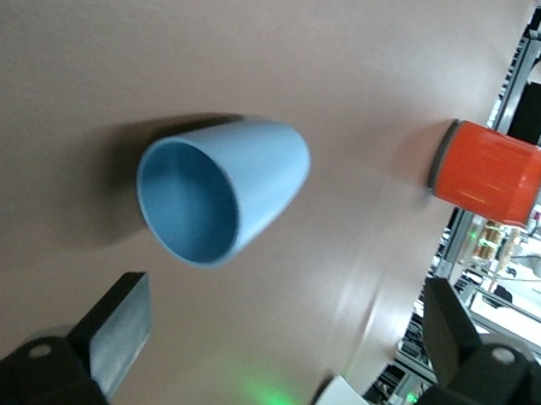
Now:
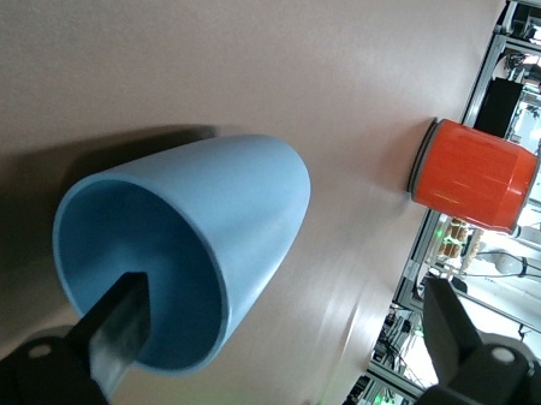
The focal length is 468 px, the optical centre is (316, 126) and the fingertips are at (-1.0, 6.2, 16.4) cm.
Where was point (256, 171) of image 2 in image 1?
[263, 143]
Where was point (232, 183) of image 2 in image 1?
[248, 153]
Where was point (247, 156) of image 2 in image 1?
[257, 133]
